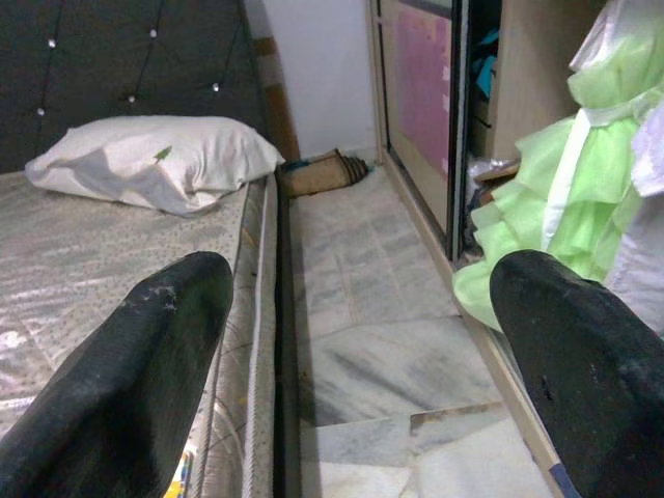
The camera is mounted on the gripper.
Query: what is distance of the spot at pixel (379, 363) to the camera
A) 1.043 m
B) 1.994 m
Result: A
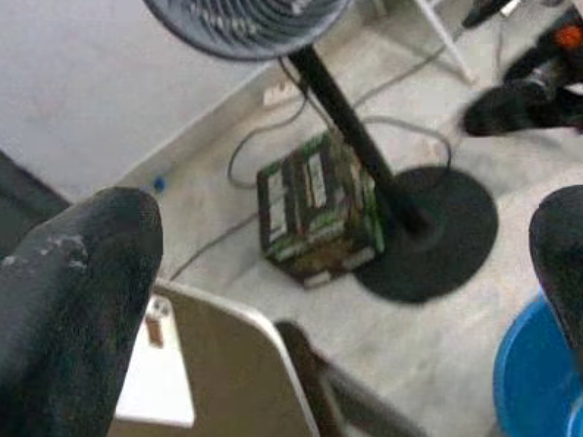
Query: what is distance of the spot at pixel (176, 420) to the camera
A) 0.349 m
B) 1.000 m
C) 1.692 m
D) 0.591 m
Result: A
